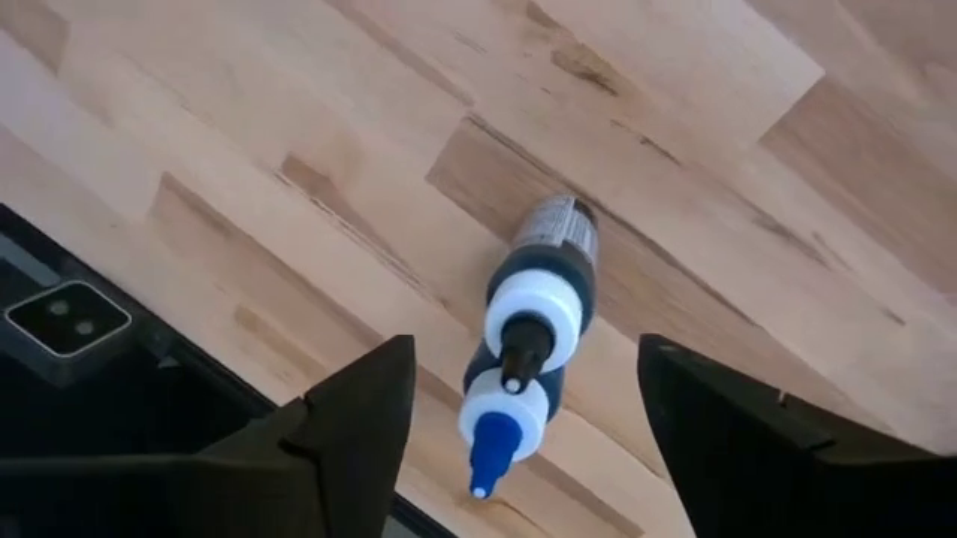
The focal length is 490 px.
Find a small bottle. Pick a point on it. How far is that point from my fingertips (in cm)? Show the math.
Where the fingertips would meet: at (529, 353), depth ≈ 10.9 cm
Small bottle: at (540, 313), depth ≈ 13.5 cm
Ahead = object depth - fingertip depth = 13.5 - 10.9 = 2.6 cm
Right of the fingertips ≈ 0.6 cm
Down from the fingertips ≈ -0.7 cm
Total distance = √(ahead² + right² + down²) = √(2.6² + 0.6² + (-0.7)²) = 2.8 cm
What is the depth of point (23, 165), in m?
0.278
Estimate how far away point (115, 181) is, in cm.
26.8
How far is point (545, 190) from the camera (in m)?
0.214
